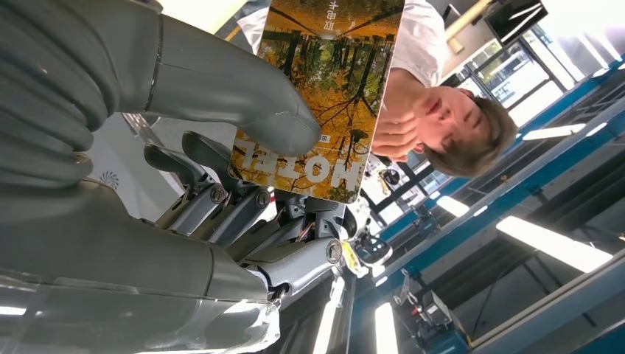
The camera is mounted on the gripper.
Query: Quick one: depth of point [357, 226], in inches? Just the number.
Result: 79.8
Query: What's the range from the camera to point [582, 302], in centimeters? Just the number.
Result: 184.9
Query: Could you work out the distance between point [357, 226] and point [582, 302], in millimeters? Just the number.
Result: 1383
